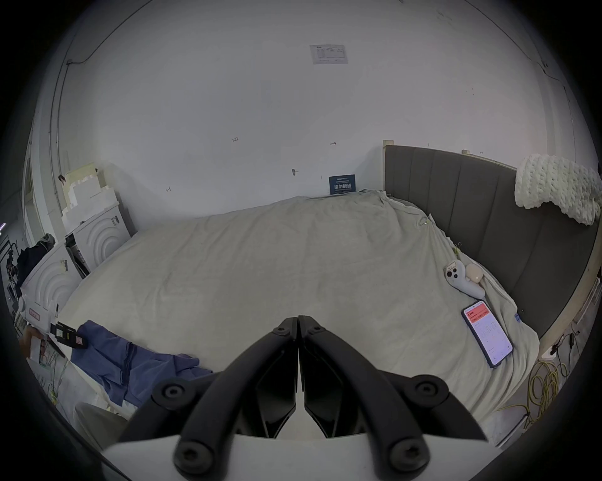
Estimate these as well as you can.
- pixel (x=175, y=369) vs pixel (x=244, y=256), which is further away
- Depth comparison of pixel (x=175, y=369) and pixel (x=244, y=256): the farther is pixel (x=244, y=256).
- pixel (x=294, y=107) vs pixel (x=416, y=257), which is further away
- Depth comparison of pixel (x=294, y=107) and pixel (x=416, y=257): the farther is pixel (x=294, y=107).
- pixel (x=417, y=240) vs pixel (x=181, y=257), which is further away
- Depth comparison of pixel (x=417, y=240) and pixel (x=181, y=257): the farther is pixel (x=181, y=257).
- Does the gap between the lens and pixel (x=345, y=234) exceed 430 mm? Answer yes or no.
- yes
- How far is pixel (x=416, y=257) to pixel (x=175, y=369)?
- Between pixel (x=416, y=257) and pixel (x=175, y=369), the distance is 675 mm.
